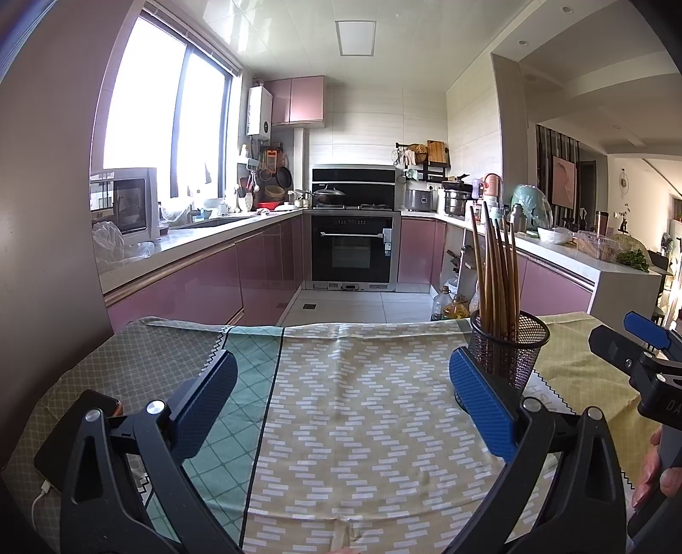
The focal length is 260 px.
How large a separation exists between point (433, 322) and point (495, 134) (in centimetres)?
191.9

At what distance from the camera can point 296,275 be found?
7.732 ft

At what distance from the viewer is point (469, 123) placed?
1.965 meters

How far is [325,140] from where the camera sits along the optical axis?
2689 millimetres

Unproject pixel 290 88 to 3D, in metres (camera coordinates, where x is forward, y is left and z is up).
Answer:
(2.268, 0.566, 2.028)

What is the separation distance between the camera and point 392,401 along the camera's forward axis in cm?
26.1

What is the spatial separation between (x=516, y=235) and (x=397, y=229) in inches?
54.70

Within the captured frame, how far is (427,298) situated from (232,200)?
6.735 feet

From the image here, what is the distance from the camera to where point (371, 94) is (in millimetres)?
2484

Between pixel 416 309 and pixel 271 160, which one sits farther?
pixel 271 160

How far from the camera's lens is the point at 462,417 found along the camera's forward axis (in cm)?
22.7

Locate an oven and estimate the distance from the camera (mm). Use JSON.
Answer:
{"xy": [354, 252], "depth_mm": 2497}

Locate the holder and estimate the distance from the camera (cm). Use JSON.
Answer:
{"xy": [510, 354], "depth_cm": 19.5}

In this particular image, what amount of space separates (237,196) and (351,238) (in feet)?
3.691

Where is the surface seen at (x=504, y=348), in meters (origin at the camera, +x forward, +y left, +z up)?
(0.196, -0.146, -0.065)

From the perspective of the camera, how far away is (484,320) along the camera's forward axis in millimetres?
251

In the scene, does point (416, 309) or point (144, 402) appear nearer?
point (144, 402)

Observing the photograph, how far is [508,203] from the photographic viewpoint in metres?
1.612

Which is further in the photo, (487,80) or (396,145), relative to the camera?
(396,145)

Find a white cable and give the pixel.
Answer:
(46, 487)
